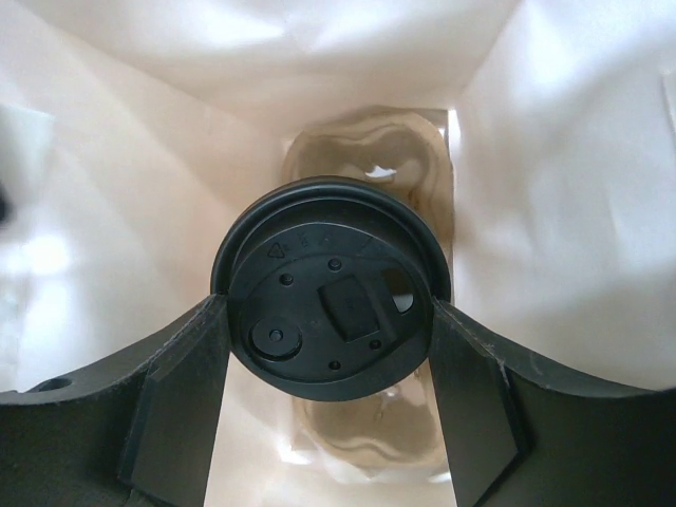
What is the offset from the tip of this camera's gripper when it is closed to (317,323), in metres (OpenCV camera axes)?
(-0.004, 0.005, -0.008)

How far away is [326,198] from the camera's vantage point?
139mm

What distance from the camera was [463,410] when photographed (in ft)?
0.351

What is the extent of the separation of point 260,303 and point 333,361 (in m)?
0.034

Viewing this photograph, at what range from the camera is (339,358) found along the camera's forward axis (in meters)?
0.145

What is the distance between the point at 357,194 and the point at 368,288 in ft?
0.103

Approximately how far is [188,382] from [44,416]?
0.051m

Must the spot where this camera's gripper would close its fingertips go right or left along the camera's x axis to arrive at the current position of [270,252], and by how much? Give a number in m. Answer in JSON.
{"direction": "left", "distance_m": 0.018}

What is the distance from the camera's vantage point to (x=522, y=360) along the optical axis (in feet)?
0.287

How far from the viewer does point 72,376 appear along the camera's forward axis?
7.8 centimetres

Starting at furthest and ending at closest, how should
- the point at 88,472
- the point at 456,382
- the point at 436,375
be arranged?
the point at 436,375 → the point at 456,382 → the point at 88,472

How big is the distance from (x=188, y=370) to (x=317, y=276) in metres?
0.051

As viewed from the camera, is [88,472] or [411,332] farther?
[411,332]

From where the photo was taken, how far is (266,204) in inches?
5.45

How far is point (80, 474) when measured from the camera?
6.1 cm

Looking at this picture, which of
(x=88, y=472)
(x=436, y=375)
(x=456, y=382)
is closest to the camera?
(x=88, y=472)

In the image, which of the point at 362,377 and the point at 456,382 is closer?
the point at 456,382

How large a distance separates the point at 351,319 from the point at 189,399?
0.059m

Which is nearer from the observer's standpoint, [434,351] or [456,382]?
[456,382]

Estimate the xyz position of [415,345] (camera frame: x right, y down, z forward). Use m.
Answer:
(0.026, 0.031, 0.143)

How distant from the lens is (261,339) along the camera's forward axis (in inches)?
5.59

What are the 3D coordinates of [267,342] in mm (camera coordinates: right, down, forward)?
(-24, 30, 143)

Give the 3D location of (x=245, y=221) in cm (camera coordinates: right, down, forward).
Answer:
(-3.1, -1.2, 13.9)

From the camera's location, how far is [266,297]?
13.8 cm

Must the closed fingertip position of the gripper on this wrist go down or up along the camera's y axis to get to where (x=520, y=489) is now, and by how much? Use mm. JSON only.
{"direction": "down", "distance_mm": 26}

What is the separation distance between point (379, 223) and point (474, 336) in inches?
1.95

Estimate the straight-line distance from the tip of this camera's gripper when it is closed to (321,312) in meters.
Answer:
0.010
